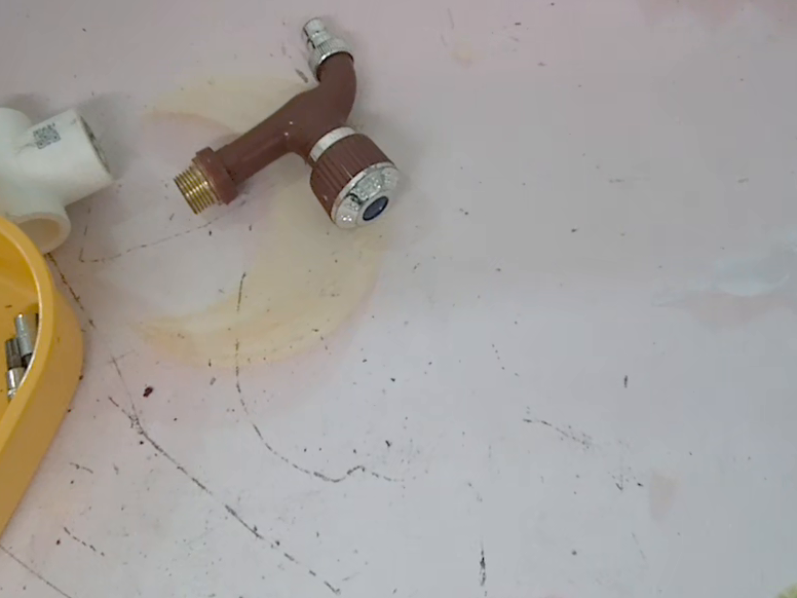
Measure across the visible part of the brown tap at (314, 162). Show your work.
True size ≈ 7.2 cm
Edge pixels: (263, 120), (377, 216)
Apparent size = √((377 - 263)² + (216 - 120)²) = 149 px
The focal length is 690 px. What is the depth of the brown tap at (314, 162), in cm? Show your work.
Distance = focal length · true size / apparent size = 690 · 7.2 / 149 = 33.3 cm
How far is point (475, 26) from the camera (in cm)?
38.5
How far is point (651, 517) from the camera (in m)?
0.307
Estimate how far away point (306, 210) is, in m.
0.349
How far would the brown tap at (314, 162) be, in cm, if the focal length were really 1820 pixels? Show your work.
Distance = focal length · true size / apparent size = 1820 · 7.2 / 149 = 87.9 cm
